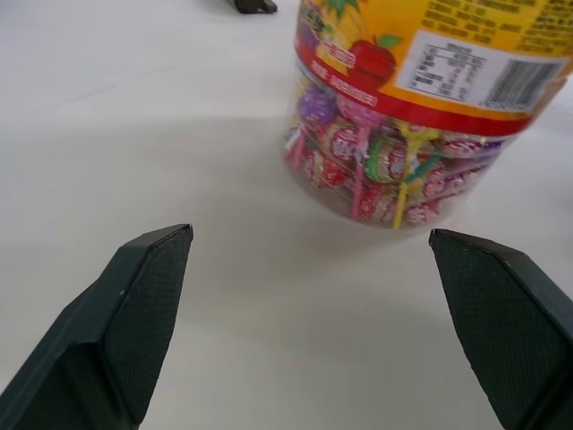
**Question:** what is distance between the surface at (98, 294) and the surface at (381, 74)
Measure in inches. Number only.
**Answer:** 5.0

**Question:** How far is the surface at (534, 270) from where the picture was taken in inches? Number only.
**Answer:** 2.8

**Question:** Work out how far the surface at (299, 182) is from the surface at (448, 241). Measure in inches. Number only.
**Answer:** 5.3

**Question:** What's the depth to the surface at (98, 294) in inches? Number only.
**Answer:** 2.5

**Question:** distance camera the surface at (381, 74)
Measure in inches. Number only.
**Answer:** 5.5

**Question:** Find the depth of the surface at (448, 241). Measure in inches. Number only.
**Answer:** 3.7

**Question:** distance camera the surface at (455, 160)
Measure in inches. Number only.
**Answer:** 6.6

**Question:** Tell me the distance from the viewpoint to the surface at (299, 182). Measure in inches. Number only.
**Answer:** 8.8

